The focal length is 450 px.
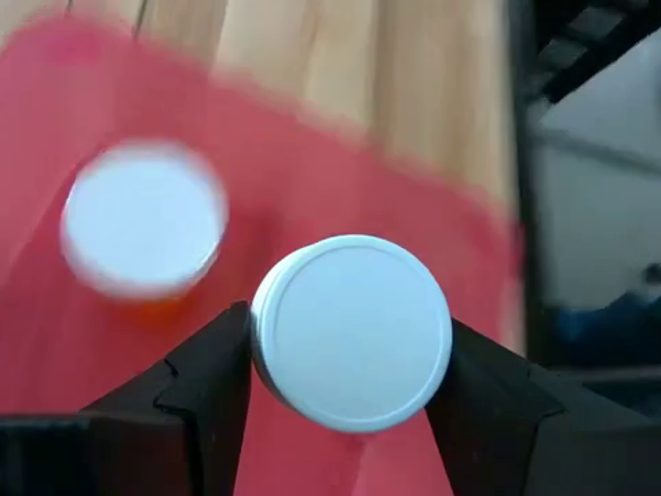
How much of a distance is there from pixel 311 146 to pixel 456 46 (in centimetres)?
13.8

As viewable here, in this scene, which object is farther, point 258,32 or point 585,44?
point 585,44

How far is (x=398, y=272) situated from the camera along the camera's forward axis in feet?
0.270

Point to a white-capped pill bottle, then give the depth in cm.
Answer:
(353, 331), 7.8 cm

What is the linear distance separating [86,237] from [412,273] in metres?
0.093

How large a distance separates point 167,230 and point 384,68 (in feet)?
0.640

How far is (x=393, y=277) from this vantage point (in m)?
0.082

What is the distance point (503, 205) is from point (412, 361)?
8.43 inches

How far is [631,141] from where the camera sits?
1711 millimetres

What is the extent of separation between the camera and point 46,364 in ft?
0.540

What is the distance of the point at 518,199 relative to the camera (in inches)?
10.86

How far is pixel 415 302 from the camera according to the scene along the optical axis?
0.268ft

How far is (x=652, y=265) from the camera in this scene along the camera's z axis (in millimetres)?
1528

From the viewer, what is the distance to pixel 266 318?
7.6 cm

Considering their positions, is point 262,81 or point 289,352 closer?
point 289,352

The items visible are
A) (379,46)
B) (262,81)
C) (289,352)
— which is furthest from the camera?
(379,46)

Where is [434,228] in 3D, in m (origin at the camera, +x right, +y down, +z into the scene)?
(0.056, -0.011, 0.248)

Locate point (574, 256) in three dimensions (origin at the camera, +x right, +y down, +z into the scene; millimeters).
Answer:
(747, 28, 1416)
